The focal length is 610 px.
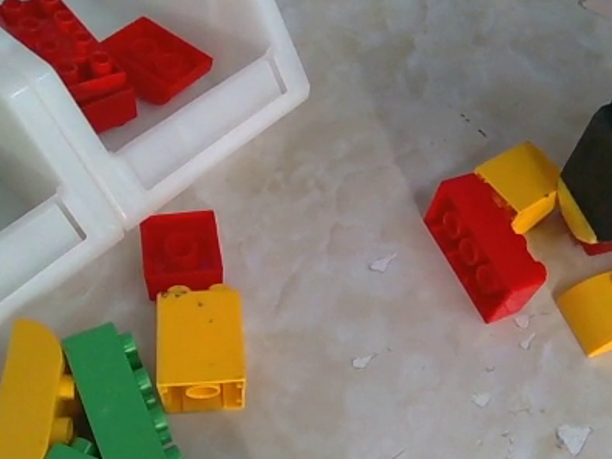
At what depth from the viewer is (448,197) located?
0.930ft

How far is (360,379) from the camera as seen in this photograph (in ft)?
0.844

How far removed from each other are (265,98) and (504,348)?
0.162 m

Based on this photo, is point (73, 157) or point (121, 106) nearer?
point (73, 157)

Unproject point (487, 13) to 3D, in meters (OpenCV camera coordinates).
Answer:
(0.123, -0.145, 0.420)

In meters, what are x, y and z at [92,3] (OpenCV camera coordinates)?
(-0.123, -0.130, 0.371)

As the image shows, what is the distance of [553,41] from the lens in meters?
0.412

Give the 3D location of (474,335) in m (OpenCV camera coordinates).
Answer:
(0.078, 0.049, 0.275)

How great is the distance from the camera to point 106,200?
0.811ft

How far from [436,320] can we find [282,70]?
139mm

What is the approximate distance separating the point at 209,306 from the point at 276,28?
14.0cm

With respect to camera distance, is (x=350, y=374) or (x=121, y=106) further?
(x=121, y=106)

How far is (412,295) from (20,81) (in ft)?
0.598

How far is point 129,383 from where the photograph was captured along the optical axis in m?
0.214

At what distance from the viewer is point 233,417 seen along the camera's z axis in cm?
24.2

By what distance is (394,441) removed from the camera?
24.3 centimetres

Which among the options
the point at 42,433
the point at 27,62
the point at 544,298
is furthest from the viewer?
the point at 544,298

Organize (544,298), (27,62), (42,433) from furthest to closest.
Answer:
(544,298)
(27,62)
(42,433)

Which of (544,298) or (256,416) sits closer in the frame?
(256,416)

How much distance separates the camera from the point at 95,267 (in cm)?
27.5

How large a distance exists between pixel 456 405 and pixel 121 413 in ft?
0.450

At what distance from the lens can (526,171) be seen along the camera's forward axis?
0.295 meters

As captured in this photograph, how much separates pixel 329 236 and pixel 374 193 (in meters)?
0.038
